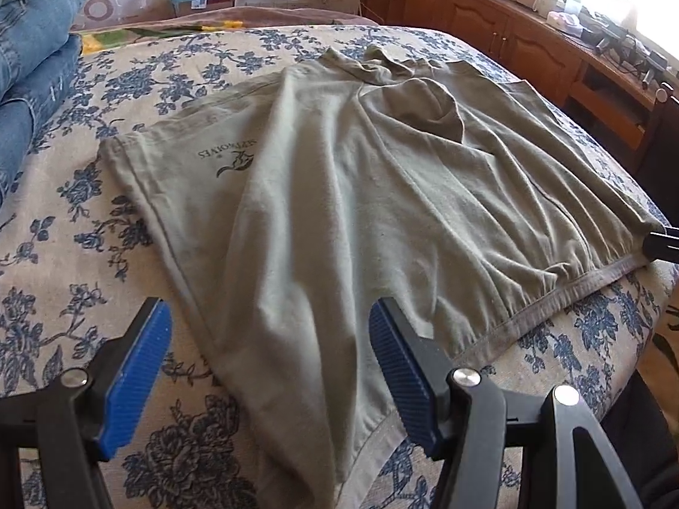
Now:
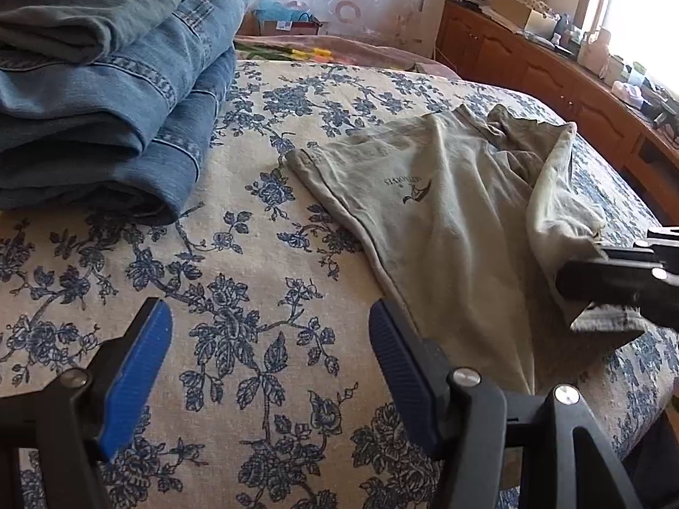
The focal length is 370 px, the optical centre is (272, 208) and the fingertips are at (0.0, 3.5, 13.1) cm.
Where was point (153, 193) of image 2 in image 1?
out of view
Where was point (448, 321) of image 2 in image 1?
[240, 322]
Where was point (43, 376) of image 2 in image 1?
out of view
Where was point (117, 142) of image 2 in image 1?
out of view
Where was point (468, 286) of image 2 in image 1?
[271, 275]
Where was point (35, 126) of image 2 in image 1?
out of view
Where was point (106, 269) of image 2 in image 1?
out of view
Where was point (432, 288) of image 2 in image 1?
[227, 280]
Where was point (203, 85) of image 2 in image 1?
[19, 92]
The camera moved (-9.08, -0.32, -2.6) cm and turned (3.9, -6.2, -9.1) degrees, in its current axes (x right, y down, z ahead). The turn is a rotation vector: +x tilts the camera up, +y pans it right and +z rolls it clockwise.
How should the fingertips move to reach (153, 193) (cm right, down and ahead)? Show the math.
In image 1: out of view, so can't triangulate
Depth by eye ≈ 17.4 cm
Right of the camera ≈ -5.8 cm
Down from the camera ≈ -0.7 cm
From the fingertips = (right, down, depth) − fingertips = (-5.8, -0.7, 17.4) − (0.0, 3.5, 13.1) = (-5.8, -4.2, 4.3) cm
Is that point where the fingertips would close? no
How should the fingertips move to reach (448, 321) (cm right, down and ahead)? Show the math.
In image 1: (240, 322)
Lens distortion: too large to triangulate
Depth by eye ≈ 16.1 cm
Right of the camera ≈ 8.6 cm
Down from the camera ≈ 5.6 cm
From the fingertips = (right, down, depth) − fingertips = (8.6, 5.6, 16.1) − (0.0, 3.5, 13.1) = (8.6, 2.1, 3.0) cm
Is that point where the fingertips would close? no
